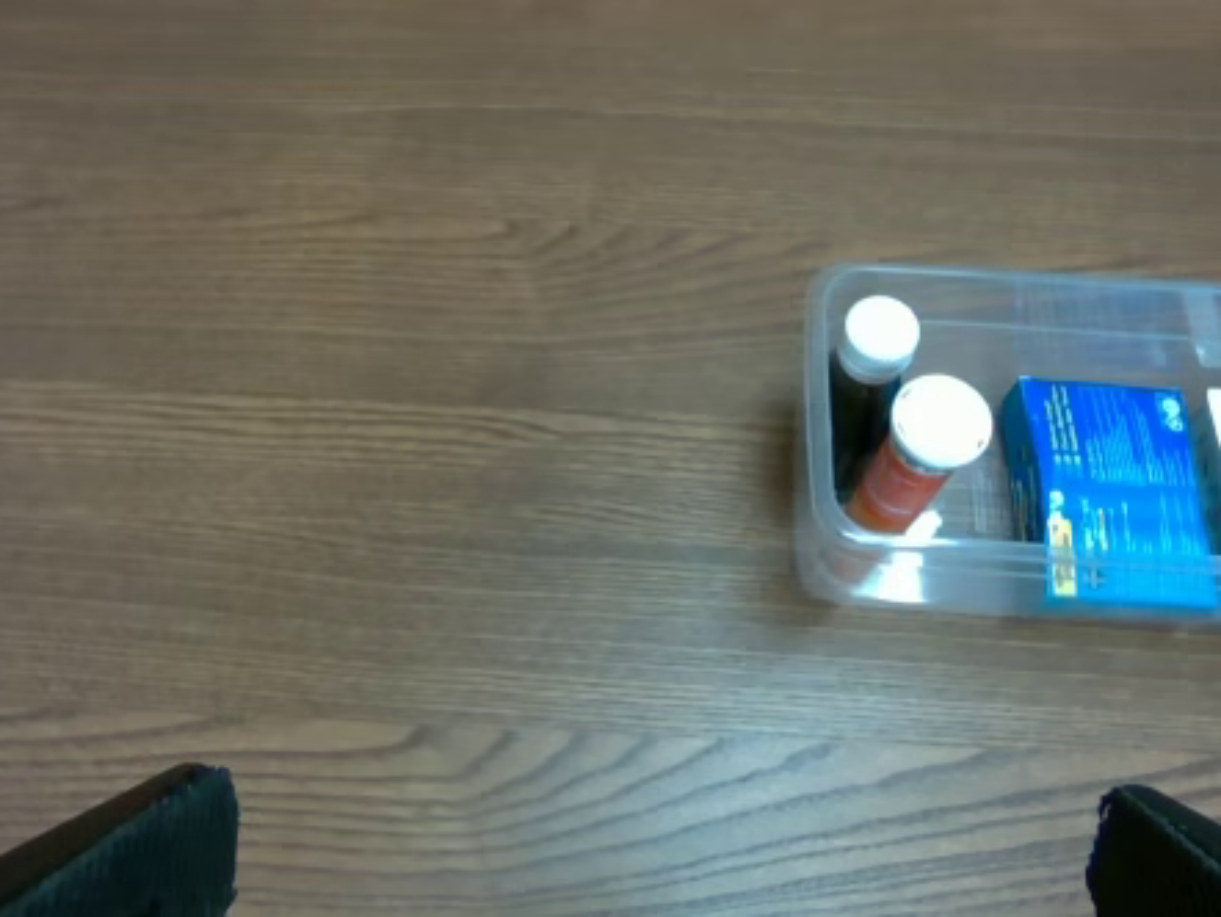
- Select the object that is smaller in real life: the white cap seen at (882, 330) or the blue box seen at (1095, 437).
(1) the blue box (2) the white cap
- 2
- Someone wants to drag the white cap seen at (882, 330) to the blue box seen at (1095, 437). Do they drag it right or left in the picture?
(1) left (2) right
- 2
